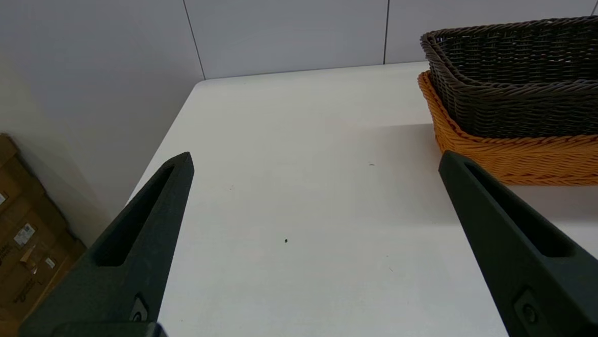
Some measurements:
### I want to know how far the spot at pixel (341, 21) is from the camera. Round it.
Approx. 66 centimetres

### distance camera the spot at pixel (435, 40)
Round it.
Approx. 42 centimetres

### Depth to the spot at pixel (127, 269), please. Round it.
Approx. 7 centimetres

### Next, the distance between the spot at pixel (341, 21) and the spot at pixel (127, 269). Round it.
Approx. 68 centimetres

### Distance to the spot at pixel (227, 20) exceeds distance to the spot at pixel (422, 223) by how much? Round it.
Approx. 29 centimetres

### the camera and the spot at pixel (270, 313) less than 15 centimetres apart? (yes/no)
No

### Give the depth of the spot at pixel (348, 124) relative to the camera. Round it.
Approx. 54 centimetres

